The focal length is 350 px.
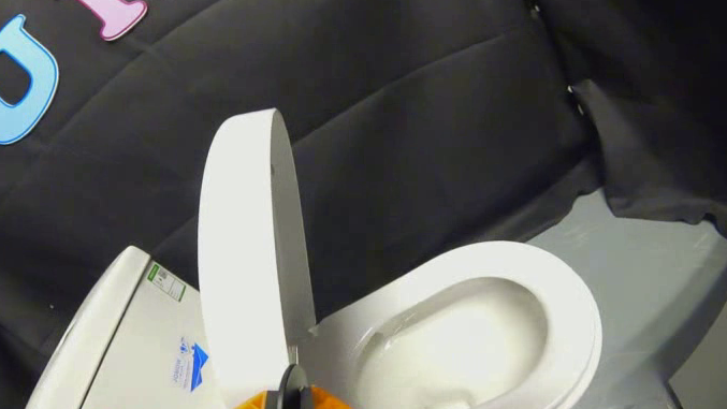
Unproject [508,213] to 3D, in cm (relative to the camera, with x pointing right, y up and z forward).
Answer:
(45.1, -1.7, 100.3)

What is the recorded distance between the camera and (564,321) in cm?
34.4

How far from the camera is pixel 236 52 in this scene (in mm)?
590

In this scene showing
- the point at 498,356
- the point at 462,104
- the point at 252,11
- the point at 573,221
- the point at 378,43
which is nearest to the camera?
the point at 498,356

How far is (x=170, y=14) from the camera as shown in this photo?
500 mm

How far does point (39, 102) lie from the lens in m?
0.454

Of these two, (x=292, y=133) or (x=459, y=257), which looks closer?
(x=459, y=257)

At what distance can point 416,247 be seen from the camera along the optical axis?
3.097ft

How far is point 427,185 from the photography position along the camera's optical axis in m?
0.866

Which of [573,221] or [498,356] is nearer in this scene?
[498,356]

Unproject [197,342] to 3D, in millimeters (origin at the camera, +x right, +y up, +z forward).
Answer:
(-240, -233, 428)

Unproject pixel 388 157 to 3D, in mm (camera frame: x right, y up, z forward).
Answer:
(60, 126, 797)

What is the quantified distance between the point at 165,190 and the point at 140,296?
338 mm

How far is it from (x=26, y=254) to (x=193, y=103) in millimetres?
648

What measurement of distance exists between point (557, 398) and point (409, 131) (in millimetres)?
673

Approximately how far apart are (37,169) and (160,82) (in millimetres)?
372

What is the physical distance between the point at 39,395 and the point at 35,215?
0.626 meters

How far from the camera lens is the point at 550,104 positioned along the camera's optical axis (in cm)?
88.3

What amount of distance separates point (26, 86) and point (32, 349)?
1.017m

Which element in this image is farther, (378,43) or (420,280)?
(378,43)

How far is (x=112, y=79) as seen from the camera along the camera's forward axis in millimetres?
513

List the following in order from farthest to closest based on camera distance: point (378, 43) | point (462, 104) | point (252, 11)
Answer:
point (462, 104) > point (378, 43) > point (252, 11)

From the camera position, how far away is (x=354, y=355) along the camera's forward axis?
44.7 centimetres
